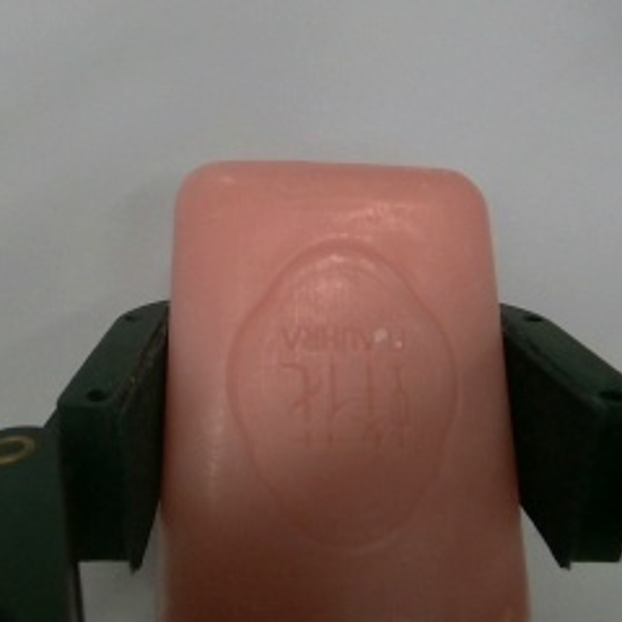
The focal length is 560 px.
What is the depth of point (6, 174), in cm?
11.7
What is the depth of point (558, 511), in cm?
7.5
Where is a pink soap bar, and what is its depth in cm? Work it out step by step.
Position in the image: (340, 501)
Edge pixels: (169, 392), (504, 392)
Size in the image = 504 - 169 = 335 px
Physical size ≈ 4.9 cm
Distance = focal length · physical size / size in the image = 560 · 4.9 / 335 = 8.2 cm
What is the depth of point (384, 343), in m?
0.08
